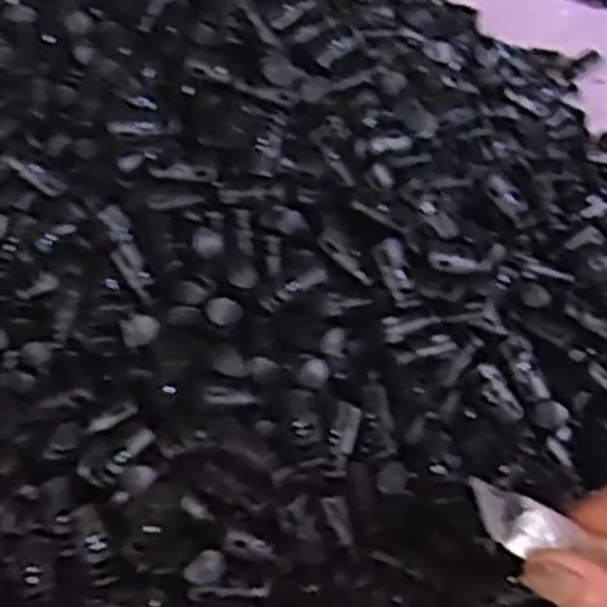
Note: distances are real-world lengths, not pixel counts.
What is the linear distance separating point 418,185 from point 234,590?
0.170 m

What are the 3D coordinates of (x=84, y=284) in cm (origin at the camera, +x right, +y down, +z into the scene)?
(-8.4, -0.8, 38.6)

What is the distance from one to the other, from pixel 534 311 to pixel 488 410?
52mm

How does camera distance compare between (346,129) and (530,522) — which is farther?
(346,129)

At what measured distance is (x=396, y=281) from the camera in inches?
15.10

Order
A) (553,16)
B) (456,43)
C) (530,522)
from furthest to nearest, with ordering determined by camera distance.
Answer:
(553,16) → (456,43) → (530,522)

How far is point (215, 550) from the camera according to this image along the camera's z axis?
0.340 metres

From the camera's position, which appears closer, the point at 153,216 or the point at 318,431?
the point at 318,431

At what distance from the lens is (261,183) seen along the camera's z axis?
1.292ft

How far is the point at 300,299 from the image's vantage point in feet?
1.250

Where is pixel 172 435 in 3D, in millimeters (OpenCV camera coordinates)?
(-46, 46, 362)

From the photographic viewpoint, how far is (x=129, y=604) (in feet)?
1.132

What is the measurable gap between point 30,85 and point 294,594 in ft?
0.762

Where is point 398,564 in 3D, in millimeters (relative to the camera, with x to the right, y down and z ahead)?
(33, 89, 355)

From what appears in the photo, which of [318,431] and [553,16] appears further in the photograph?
[553,16]

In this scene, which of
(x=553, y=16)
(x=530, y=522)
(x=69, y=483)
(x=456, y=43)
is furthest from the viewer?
(x=553, y=16)

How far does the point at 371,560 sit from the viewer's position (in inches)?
14.03

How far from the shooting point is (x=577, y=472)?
0.387 metres

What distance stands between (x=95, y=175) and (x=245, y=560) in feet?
0.570

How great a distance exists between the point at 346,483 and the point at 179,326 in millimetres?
87

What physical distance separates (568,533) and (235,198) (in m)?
0.174

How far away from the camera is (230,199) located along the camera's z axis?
15.56 inches

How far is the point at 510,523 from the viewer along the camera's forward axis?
327 millimetres
